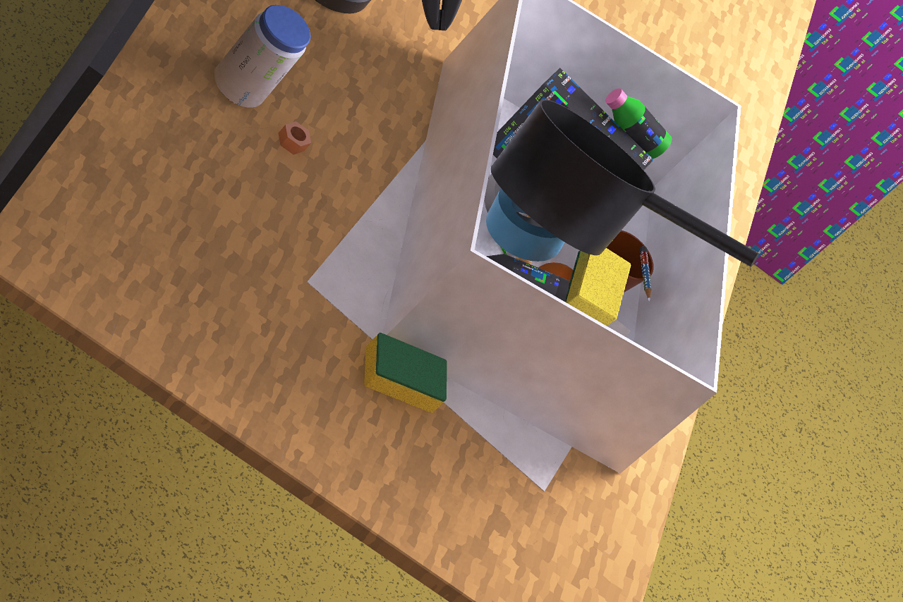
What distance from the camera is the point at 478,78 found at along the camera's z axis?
11.441 feet

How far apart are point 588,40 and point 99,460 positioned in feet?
3.79

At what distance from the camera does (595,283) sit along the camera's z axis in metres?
3.37

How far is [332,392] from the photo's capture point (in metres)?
3.17

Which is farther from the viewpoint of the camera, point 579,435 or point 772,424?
point 772,424

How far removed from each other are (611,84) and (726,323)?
68.15 inches

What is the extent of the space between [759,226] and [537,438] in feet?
7.20

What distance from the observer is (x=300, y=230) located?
130.28 inches

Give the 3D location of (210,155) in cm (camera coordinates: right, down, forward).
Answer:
(-32.7, -19.8, 329.3)

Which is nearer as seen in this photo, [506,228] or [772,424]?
[506,228]

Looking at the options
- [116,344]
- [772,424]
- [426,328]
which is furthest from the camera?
[772,424]

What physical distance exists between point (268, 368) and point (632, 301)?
0.71 m

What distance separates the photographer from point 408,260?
3.35m

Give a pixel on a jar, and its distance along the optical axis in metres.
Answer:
(262, 56), 3.305 metres

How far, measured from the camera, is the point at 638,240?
11.757 ft

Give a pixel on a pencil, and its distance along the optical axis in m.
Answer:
[645, 271], 3.537 m

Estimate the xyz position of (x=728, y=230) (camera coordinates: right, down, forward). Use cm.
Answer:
(39.7, -10.2, 347.9)

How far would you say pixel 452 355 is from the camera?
3.28 m

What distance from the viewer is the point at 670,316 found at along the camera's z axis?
3.50 m
